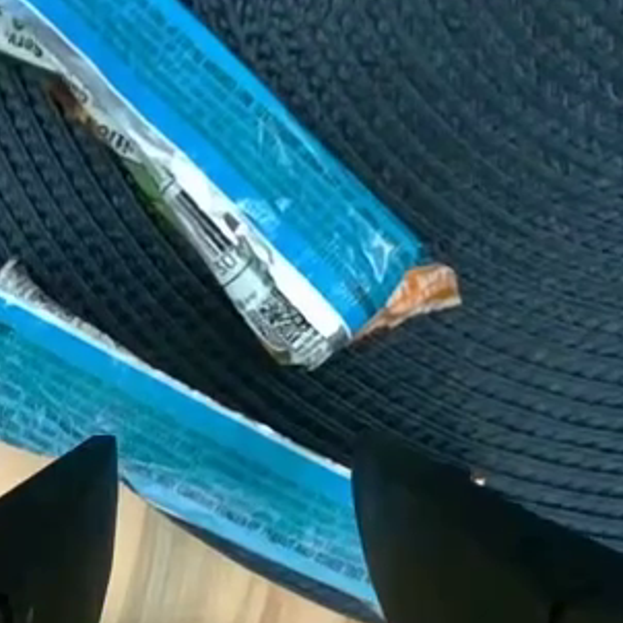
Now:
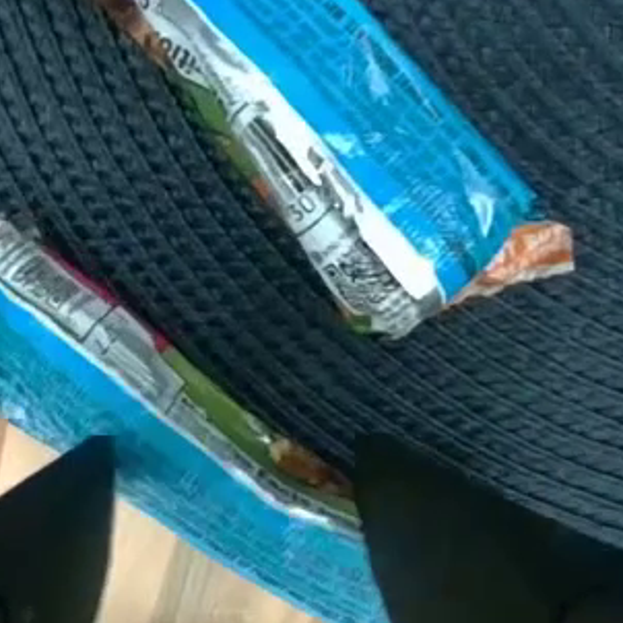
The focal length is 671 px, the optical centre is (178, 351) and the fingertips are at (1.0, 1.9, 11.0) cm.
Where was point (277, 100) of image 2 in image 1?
[198, 175]
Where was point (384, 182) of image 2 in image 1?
[293, 240]
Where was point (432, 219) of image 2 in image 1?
[335, 269]
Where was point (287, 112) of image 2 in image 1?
[207, 185]
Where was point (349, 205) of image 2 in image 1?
[264, 260]
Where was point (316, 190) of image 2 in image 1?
[235, 249]
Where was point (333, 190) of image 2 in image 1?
[250, 248]
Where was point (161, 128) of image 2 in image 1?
[105, 189]
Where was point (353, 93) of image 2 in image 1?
[263, 167]
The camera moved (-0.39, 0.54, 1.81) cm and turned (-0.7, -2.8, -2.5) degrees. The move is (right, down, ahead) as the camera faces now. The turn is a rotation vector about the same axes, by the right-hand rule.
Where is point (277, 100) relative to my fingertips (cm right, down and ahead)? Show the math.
Same point in image 1: (198, 175)
Lens distortion: small
With the camera's turn undone = (198, 175) rotated by (0.7, 2.8, 2.5) degrees = (239, 167)
Disparity in y = 167 - 100 = 67 px
Pixels from centre = 167 - 351 = -184 px
Depth = (focal length * move down - pixels from centre * move ahead) / disparity = (671 * 0.54 - (-184) * 1.81) / 67 = (362.34 - (-333.04)) / 67 = 695.38 / 67 = 10.4 cm
Right of the camera = (x - centre x) * depth / focal length = (277 - 178) * 10.4 / 671 = 1.5 cm
Down from the camera = (y - centre y) * depth / focal length = (100 - 351) * 10.4 / 671 = -3.9 cm
Offset = (right, down, depth) - fingertips = (1.5, -3.9, 10.4) - (1.0, 1.9, 11.0) = (0.5, -5.8, -0.6) cm
Would closing now pinch that exact spot? no
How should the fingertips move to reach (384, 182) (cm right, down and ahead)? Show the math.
Same point in image 1: (293, 240)
Lens distortion: small
With the camera's turn undone = (293, 240) rotated by (0.7, 2.8, 2.5) degrees = (332, 236)
Disparity in y = 236 - 182 = 54 px
Pixels from centre = 236 - 351 = -115 px
Depth = (focal length * move down - pixels from centre * move ahead) / disparity = (671 * 0.54 - (-115) * 1.81) / 54 = (362.34 - (-208.15)) / 54 = 570.49 / 54 = 10.6 cm
Right of the camera = (x - centre x) * depth / focal length = (384 - 178) * 10.6 / 671 = 3.3 cm
Down from the camera = (y - centre y) * depth / focal length = (182 - 351) * 10.6 / 671 = -2.7 cm
Offset = (right, down, depth) - fingertips = (3.3, -2.7, 10.6) - (1.0, 1.9, 11.0) = (2.3, -4.6, -0.4) cm
Would closing now pinch that exact spot? no
